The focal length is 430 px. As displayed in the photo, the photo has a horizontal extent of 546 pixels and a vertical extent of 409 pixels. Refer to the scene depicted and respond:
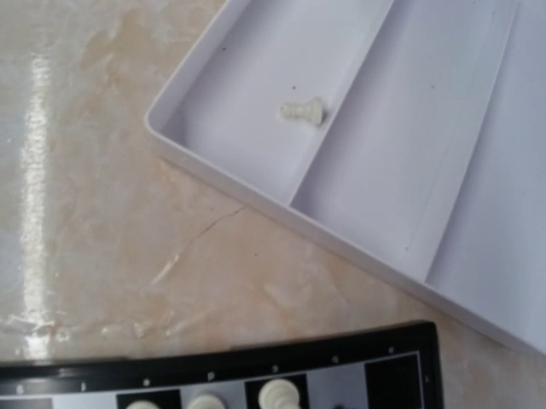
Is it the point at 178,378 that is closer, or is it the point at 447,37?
the point at 178,378

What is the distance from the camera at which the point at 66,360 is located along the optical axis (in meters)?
0.207

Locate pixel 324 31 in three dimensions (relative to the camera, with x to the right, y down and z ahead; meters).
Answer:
(0.036, -0.111, 0.267)

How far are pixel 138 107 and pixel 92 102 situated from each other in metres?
0.027

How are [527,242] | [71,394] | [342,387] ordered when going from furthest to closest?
[527,242] > [342,387] > [71,394]

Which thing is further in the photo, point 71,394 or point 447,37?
point 447,37

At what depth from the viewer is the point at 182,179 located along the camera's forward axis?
237 millimetres

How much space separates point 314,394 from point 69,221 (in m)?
0.157

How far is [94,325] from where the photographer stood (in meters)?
0.214

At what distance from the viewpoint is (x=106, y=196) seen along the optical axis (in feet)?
0.747

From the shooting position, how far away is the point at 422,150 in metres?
0.263

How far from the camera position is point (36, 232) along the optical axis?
0.217m

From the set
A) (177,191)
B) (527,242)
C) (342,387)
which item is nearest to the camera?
(342,387)

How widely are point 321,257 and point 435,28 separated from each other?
0.184 meters

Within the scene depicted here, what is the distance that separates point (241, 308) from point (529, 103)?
25.2 centimetres

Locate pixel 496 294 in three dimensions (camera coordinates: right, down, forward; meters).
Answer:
(0.144, 0.057, 0.254)

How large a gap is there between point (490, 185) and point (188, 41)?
0.701 ft

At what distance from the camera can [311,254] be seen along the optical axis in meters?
0.241

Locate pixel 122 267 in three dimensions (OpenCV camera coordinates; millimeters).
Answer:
(-77, 33, 222)

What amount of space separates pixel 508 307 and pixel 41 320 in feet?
0.908

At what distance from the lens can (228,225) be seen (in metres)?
0.236

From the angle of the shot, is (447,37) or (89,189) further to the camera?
(447,37)

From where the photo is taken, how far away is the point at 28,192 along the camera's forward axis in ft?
0.724
